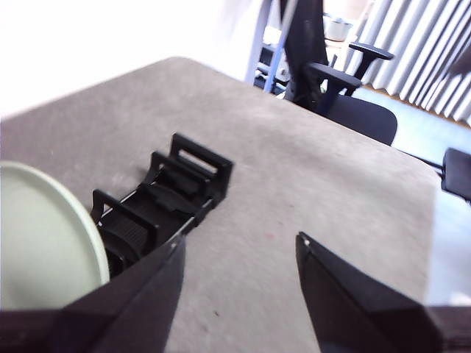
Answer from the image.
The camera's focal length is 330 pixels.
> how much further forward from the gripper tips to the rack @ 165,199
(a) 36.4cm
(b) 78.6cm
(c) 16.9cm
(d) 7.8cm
(a)
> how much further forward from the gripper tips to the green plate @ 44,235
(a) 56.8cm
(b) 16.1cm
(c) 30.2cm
(b)
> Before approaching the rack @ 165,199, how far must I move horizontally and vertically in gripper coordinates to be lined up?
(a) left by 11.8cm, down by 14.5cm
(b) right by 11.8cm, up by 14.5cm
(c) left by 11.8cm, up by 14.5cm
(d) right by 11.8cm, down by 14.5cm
(a)
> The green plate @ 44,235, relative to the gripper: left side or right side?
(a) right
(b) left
(b)
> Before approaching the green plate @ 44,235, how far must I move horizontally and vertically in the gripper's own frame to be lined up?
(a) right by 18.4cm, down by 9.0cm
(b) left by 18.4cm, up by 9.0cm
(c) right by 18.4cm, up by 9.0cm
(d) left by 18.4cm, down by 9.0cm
(d)
